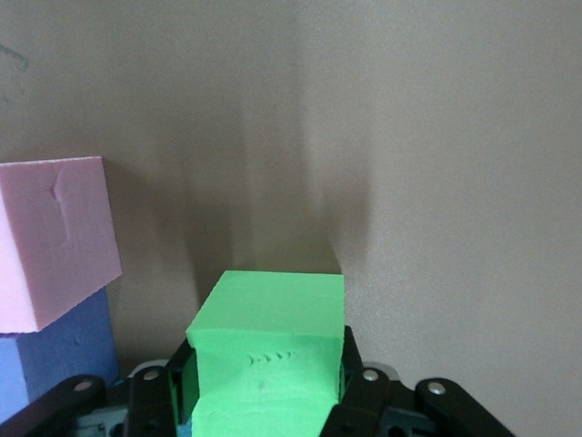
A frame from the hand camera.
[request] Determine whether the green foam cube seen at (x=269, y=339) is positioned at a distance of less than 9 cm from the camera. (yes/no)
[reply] No
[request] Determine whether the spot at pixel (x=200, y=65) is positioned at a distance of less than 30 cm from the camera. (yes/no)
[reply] Yes
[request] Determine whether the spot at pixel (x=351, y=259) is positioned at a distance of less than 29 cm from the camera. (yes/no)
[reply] Yes
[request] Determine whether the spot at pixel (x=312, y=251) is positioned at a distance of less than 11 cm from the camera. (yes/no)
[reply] No
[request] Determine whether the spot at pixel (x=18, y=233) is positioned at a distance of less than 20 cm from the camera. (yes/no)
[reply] Yes
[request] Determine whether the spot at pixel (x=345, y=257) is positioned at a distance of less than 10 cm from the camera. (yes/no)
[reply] No
